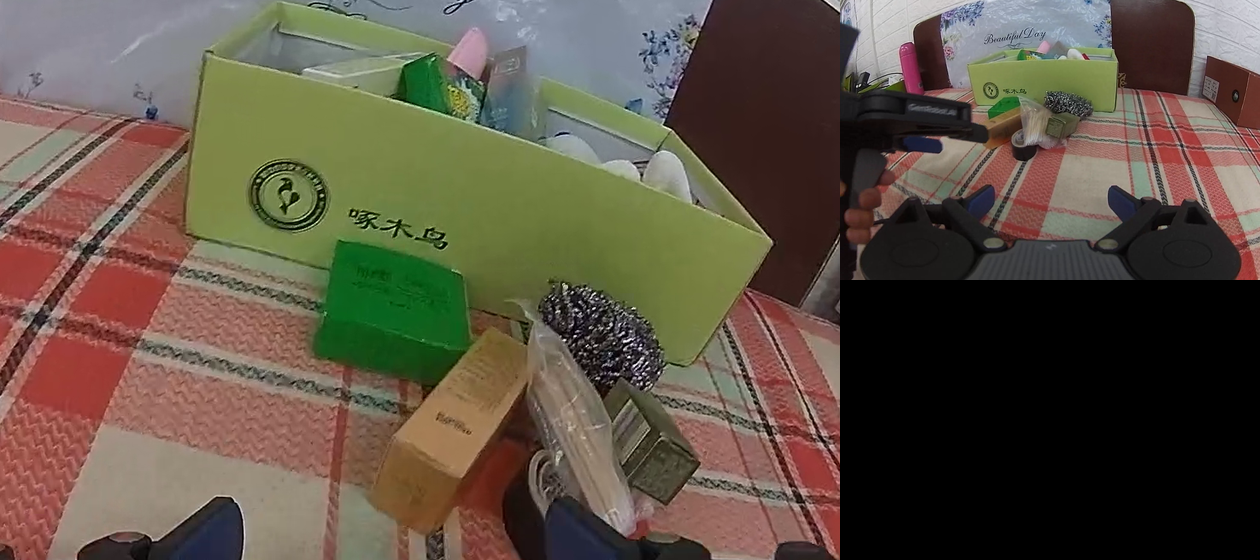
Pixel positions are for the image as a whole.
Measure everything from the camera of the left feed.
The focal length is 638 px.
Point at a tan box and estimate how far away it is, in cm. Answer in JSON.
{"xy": [456, 428], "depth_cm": 19.3}
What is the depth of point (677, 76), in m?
0.376
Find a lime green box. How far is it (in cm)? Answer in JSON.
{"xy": [471, 219], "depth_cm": 27.3}
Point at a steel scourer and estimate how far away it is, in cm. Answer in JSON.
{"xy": [603, 329], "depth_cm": 26.0}
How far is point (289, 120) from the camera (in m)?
0.246
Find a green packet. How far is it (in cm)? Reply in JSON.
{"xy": [392, 302], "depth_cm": 25.2}
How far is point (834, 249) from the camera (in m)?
0.448
